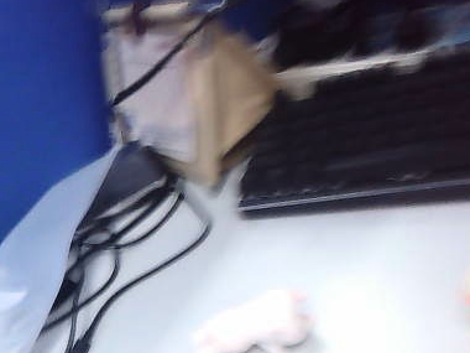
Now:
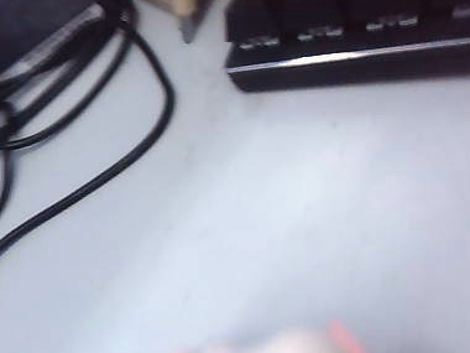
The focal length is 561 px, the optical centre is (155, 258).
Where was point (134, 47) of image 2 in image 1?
[181, 200]
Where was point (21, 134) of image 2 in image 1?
[121, 242]
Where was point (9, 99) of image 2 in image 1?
[109, 226]
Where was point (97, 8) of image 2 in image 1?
[160, 181]
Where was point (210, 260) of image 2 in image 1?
[235, 285]
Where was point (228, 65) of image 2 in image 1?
[239, 206]
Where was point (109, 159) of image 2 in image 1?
[176, 250]
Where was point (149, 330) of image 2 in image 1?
[208, 314]
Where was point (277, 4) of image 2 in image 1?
[260, 182]
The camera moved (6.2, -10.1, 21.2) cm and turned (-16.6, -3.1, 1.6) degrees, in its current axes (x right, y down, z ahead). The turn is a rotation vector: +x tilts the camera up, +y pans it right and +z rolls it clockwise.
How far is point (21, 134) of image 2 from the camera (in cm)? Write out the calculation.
Same point in image 1: (121, 242)
Lens distortion: small
With the camera's turn undone = (121, 242) rotated by (16.6, 3.1, -1.6) degrees = (148, 74)
Shift in x = 148 - 21 = 127 px
Pixels from centre = 148 - 155 = -7 px
Depth = (focal length * move right - pixels from centre * move ahead) / shift = (561 * 6.2 - (-7) * 21.2) / 127 = (3478.2 - (-148.4)) / 127 = 3626.6 / 127 = 28.6 cm
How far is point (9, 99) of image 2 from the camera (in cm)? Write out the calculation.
Same point in image 1: (109, 226)
Lens distortion: small
With the camera's turn undone = (109, 226) rotated by (16.6, 3.1, -1.6) degrees = (134, 57)
Shift in x = 134 - 9 = 125 px
Pixels from centre = 134 - 155 = -21 px
Depth = (focal length * move right - pixels from centre * move ahead) / shift = (561 * 6.2 - (-21) * 21.2) / 125 = (3478.2 - (-445.2)) / 125 = 3923.4 / 125 = 31.4 cm
